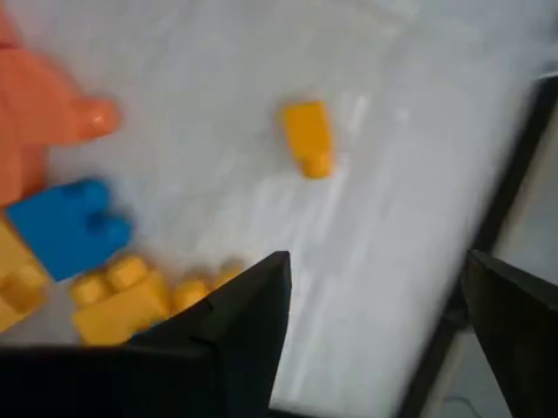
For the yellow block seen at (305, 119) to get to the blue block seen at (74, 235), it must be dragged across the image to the left.
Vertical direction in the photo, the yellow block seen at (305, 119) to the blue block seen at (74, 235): down.
